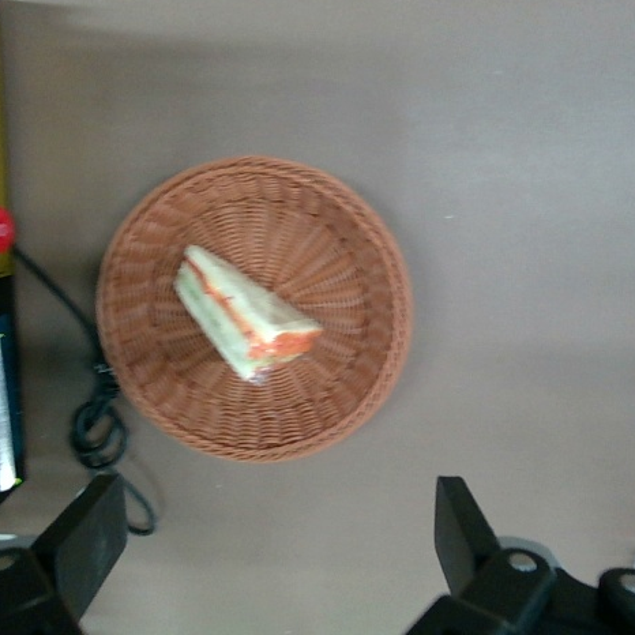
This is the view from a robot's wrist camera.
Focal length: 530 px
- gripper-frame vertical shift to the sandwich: Up: 0.006m.
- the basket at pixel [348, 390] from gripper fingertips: 0.375m.
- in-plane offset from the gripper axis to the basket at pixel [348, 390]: Right: 0.039m, down: 0.085m.
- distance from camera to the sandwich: 0.442m.
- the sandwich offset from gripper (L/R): Left: 0.054m.
